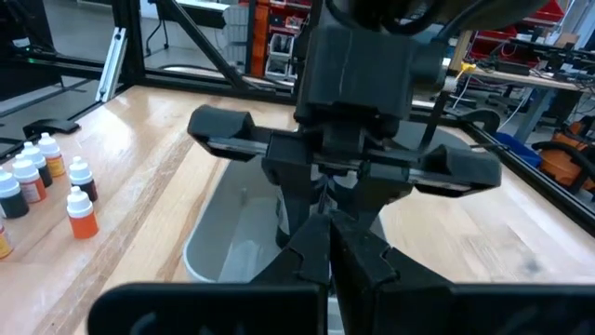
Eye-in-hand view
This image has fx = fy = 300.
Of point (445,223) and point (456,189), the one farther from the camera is point (445,223).
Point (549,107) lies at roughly 3222 mm from the camera.
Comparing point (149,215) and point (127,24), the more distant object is point (127,24).
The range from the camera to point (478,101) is 4159 mm.
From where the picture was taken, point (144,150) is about 410 mm away.
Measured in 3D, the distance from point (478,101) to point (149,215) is 4770 mm.
